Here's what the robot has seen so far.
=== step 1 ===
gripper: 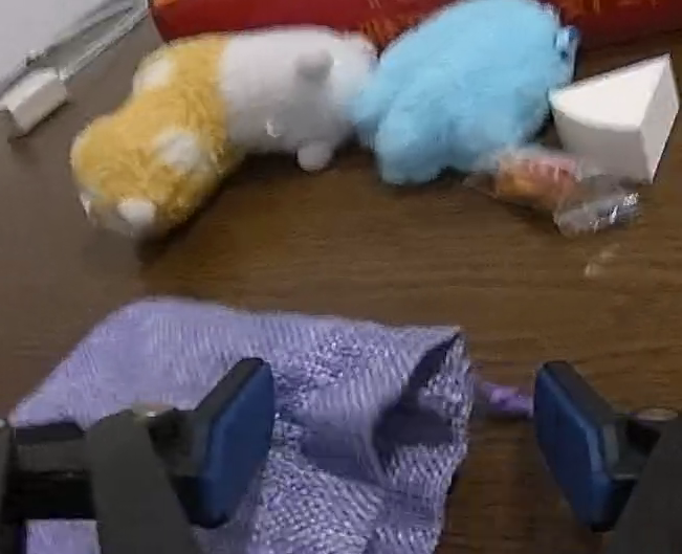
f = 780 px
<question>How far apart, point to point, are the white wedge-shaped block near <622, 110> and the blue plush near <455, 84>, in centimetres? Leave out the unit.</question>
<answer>5.8</answer>
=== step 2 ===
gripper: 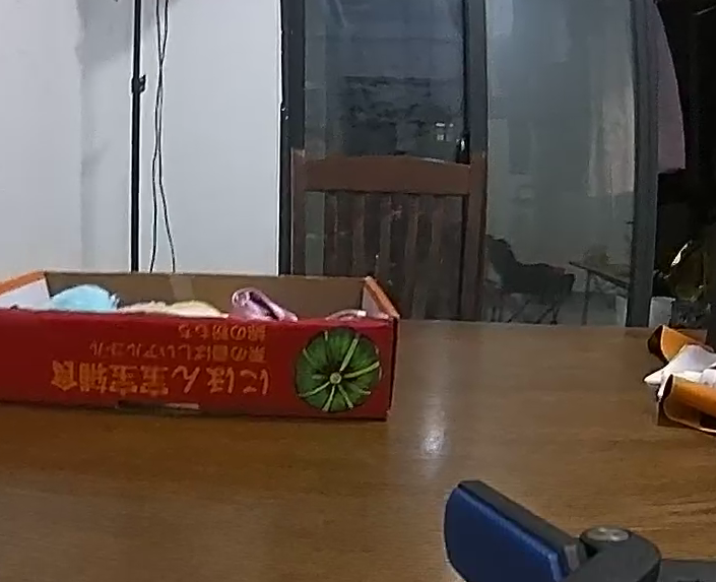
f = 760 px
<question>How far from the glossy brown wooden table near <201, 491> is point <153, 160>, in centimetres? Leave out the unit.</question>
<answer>185.9</answer>
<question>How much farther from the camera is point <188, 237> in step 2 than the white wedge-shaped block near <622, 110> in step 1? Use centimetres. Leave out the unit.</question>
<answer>193.7</answer>
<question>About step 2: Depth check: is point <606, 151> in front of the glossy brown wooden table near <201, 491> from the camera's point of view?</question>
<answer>no</answer>
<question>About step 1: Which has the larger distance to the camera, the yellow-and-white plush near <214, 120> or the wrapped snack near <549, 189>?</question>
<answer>yellow-and-white plush</answer>
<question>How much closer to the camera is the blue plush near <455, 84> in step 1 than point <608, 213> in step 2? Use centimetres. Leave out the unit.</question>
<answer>206.4</answer>
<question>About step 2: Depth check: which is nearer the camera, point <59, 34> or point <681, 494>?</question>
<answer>point <681, 494></answer>
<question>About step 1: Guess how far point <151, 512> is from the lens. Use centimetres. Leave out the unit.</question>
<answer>7.8</answer>
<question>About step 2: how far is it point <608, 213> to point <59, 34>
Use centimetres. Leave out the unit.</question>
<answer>172.6</answer>
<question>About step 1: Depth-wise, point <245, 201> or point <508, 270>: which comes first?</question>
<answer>point <508, 270></answer>
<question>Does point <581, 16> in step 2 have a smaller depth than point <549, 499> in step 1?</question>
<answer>no</answer>
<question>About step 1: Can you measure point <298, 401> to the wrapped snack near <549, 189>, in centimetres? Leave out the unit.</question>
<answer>10.8</answer>
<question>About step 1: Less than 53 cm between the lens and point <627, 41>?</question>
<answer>yes</answer>
